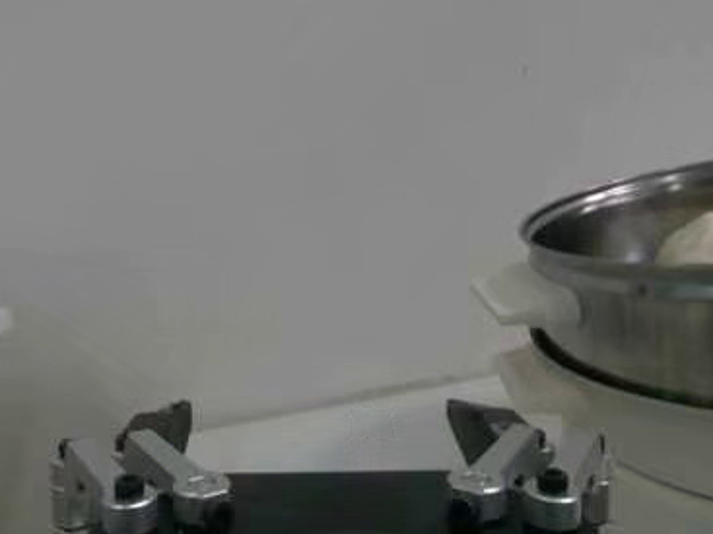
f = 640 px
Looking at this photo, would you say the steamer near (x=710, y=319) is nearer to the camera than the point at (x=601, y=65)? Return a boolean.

true

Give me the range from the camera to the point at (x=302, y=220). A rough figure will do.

I'd estimate 28 in.

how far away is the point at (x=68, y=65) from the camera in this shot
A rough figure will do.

The depth is 26 in.

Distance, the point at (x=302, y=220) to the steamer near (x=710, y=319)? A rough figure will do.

Close to 18 in.

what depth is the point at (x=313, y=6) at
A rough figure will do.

26 in from the camera.

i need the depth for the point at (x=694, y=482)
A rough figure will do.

It's about 14 in away.

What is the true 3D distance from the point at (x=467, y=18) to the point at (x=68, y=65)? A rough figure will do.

About 17 in, straight-line.

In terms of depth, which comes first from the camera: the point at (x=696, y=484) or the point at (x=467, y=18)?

Going with the point at (x=696, y=484).

